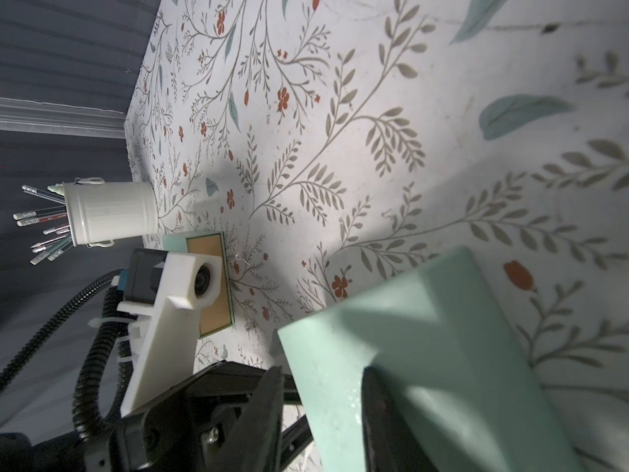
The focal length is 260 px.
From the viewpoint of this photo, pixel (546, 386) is 8.4 centimeters away.
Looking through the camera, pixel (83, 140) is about 63.3 centimeters away.
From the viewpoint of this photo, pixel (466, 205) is 9.5 centimeters away.
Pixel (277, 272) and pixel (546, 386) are 15.9 centimeters apart.
